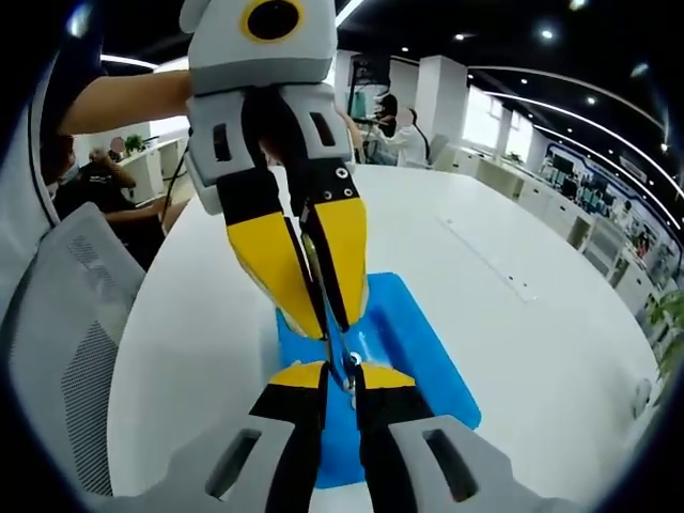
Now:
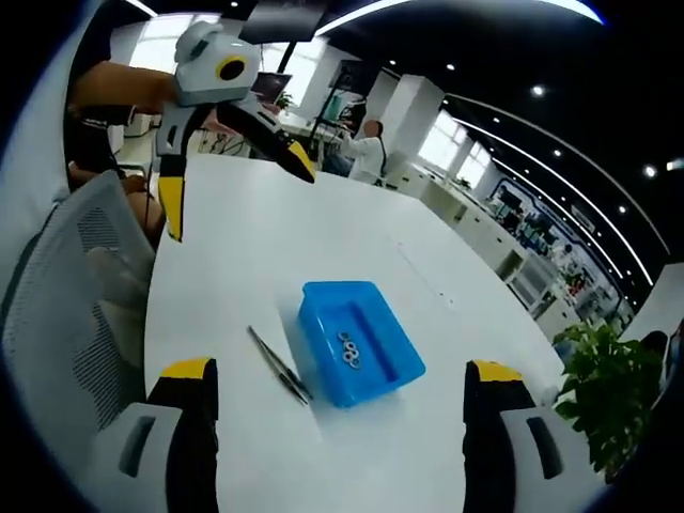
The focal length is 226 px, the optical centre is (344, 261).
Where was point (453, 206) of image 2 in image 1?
[510, 182]
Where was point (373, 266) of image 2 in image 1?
[412, 252]
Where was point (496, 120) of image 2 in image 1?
[524, 81]
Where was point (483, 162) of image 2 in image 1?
[527, 132]
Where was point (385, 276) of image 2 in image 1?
[429, 263]
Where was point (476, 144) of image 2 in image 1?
[514, 114]
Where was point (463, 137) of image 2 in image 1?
[500, 109]
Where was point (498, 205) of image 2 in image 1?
[552, 173]
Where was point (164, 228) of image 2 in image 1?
[161, 247]
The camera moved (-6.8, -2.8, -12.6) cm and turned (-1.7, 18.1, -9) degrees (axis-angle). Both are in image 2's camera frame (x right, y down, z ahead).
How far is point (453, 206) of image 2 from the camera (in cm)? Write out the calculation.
Same point in image 1: (510, 182)
Lens distortion: too large to triangulate
Depth by eye: about 301.1 cm
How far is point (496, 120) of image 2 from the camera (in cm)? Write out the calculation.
Same point in image 1: (524, 81)
Lens distortion: too large to triangulate
Depth by eye: about 313.8 cm
